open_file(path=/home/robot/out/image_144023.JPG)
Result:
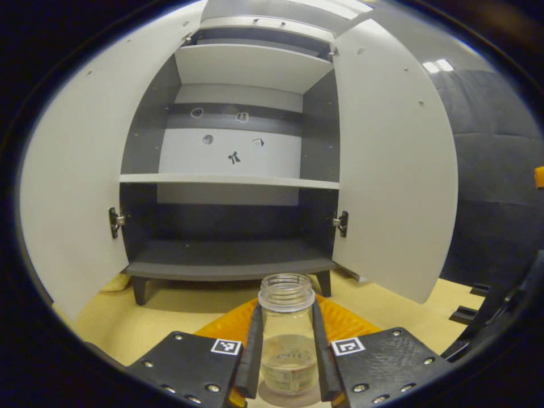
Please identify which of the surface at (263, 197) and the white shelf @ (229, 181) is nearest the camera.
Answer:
the white shelf @ (229, 181)
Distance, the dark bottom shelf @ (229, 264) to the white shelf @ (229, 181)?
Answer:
20.7cm
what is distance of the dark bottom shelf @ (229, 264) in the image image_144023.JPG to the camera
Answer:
37.1cm
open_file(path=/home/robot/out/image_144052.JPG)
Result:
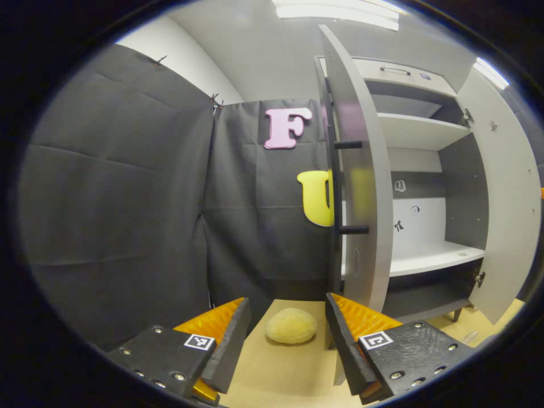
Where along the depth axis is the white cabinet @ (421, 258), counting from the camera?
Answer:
40.4cm
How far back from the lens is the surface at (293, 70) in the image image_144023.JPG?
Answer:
45.2cm
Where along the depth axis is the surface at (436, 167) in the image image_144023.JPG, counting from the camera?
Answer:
16.6cm
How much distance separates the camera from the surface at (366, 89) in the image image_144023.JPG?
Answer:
27.6cm
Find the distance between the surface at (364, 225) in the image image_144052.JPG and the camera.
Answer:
17.6cm
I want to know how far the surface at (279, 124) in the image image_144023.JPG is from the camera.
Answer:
62.2cm
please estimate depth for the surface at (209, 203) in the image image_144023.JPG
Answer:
54.4cm
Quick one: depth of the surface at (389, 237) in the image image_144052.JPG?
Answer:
12.7cm
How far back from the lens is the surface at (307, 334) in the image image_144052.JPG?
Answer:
44.1cm
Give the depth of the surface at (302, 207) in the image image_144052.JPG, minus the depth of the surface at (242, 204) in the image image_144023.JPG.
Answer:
30.5cm
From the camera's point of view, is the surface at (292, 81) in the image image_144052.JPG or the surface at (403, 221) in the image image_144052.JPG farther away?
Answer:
the surface at (292, 81) in the image image_144052.JPG
